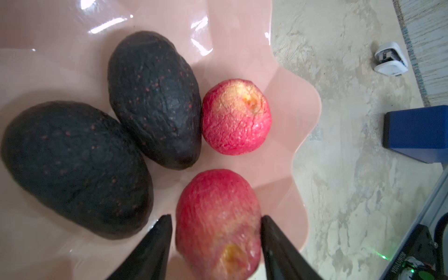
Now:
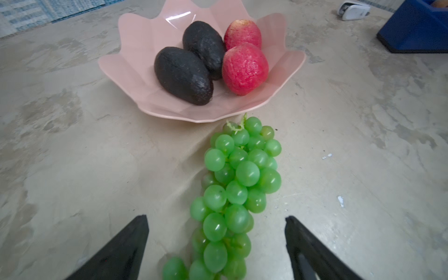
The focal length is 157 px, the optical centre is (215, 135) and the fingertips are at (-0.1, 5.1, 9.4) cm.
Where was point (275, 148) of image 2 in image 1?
out of view
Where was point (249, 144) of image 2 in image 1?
out of view
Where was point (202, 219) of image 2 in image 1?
out of view
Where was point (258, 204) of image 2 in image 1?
out of view
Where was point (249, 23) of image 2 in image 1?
[260, 104]
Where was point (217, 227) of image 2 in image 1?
out of view
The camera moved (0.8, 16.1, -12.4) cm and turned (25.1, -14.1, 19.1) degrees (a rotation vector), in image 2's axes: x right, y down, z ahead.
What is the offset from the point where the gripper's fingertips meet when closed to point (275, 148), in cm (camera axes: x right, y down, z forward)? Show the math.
In image 1: out of view, so can't triangulate
Estimated depth ≈ 16.7 cm
Right of the camera = (x − centre x) × depth ÷ focal length = (275 − 215) × 16.7 ÷ 157 = 6.4 cm
Down from the camera = (y − centre y) × depth ÷ focal length = (148 − 135) × 16.7 ÷ 157 = 1.4 cm
From the fingertips = (right, down, depth) − fingertips = (6.4, 1.4, 16.7) − (-0.1, 5.1, 9.4) = (6.5, -3.7, 7.3) cm
Would the fingertips close on that exact spot? no
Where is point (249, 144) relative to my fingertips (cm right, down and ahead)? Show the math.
In image 1: out of view, so can't triangulate
Estimated depth ≈ 17.1 cm
Right of the camera = (x − centre x) × depth ÷ focal length = (249 − 215) × 17.1 ÷ 157 = 3.7 cm
Down from the camera = (y − centre y) × depth ÷ focal length = (144 − 135) × 17.1 ÷ 157 = 1.0 cm
From the fingertips = (right, down, depth) − fingertips = (3.7, 1.0, 17.1) − (-0.1, 5.1, 9.4) = (3.8, -4.1, 7.7) cm
Would the fingertips close on that exact spot? no
